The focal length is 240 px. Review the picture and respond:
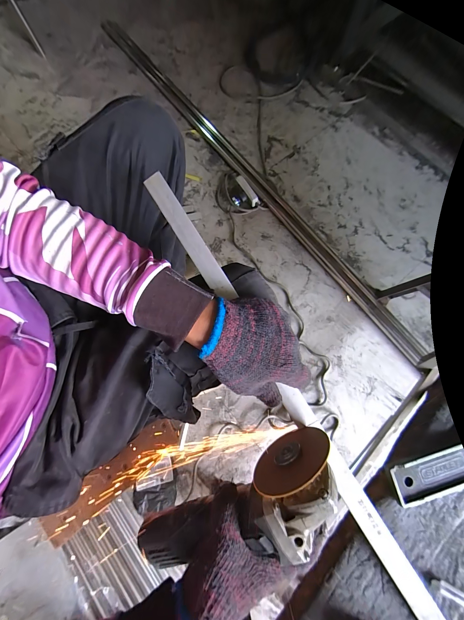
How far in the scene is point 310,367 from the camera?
735 mm

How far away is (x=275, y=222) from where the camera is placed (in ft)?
2.718

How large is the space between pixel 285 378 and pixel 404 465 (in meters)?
0.207

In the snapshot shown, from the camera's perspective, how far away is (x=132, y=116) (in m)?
0.325

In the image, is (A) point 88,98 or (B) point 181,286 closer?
(B) point 181,286

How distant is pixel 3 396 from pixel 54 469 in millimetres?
106

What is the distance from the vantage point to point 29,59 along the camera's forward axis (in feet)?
3.189

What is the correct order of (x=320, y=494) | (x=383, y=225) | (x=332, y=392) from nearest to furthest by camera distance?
1. (x=320, y=494)
2. (x=332, y=392)
3. (x=383, y=225)

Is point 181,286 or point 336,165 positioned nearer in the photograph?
point 181,286

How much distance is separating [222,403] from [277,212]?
25.32 inches

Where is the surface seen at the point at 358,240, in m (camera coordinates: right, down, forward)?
(0.426, -0.234, 0.824)

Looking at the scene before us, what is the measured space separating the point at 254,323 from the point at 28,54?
152.0 centimetres

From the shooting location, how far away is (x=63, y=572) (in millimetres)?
577

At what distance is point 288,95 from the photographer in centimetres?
90.9

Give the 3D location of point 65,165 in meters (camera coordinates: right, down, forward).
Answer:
(-0.231, -0.200, 0.337)

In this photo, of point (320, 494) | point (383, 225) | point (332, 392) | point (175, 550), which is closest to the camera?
point (320, 494)

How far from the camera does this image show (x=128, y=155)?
0.336 meters

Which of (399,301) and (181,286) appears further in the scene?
(399,301)

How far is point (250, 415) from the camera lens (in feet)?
2.276

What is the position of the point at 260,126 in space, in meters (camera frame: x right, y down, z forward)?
(0.106, -0.669, 0.890)

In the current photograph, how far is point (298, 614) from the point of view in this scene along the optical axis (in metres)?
0.282

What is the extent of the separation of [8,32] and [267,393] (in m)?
1.738

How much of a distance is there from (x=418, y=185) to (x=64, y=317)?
112.9 cm
